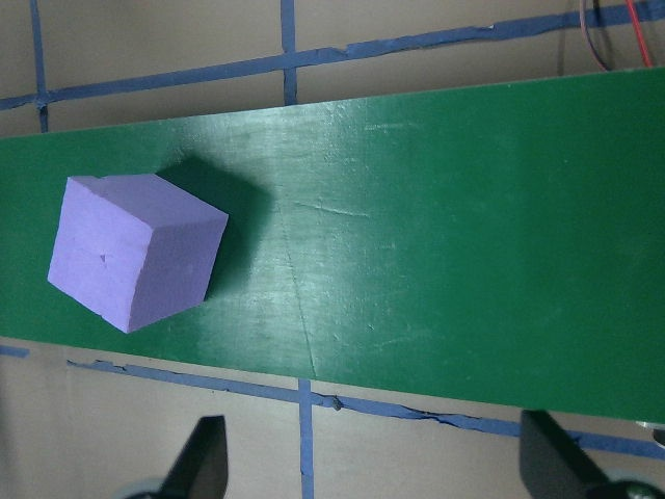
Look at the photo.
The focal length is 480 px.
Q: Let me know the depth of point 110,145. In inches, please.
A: 11.8 in
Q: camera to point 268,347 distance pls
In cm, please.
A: 27.5 cm
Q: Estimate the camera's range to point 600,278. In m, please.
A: 0.210 m
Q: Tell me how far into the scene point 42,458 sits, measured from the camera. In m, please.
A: 0.489 m
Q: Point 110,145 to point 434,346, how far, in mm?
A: 230 mm
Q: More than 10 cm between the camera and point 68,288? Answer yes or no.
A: yes
